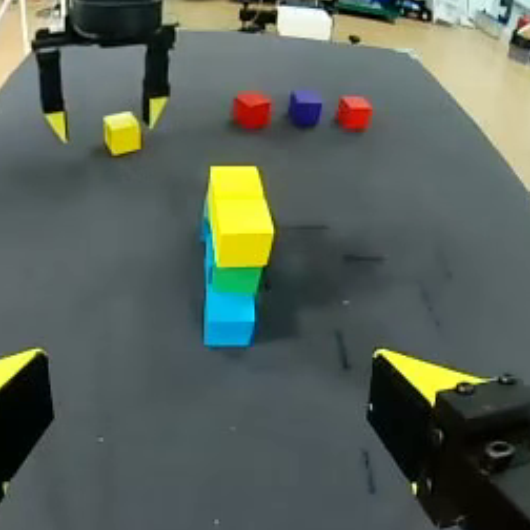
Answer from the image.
- Facing the same way as the lens, would the red cube at 354,110 be off to your left or right?
= right
- If the yellow cube at 242,221 tows the red cube at 354,110 behind it, which way is the pair heading in the image, right or left?
= left
